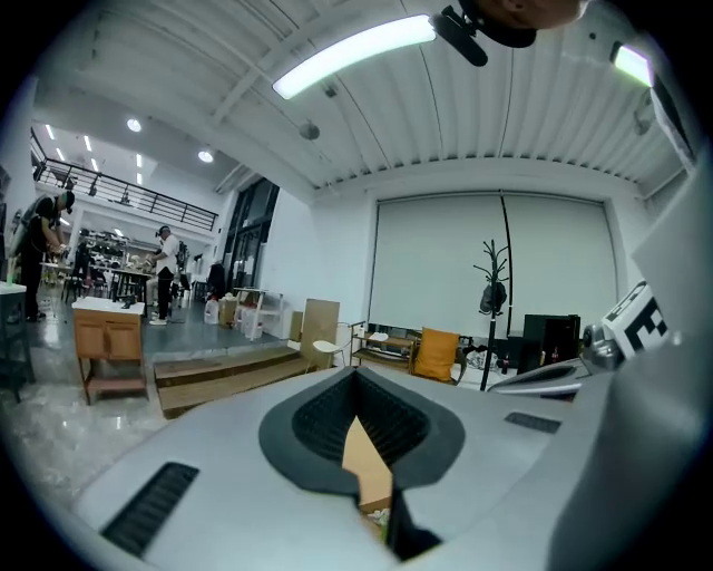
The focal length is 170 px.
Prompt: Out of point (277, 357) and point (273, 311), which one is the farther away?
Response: Point (273, 311).

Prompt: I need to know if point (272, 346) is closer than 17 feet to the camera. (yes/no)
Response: Yes.

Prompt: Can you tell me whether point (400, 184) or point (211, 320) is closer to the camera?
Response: Point (400, 184).

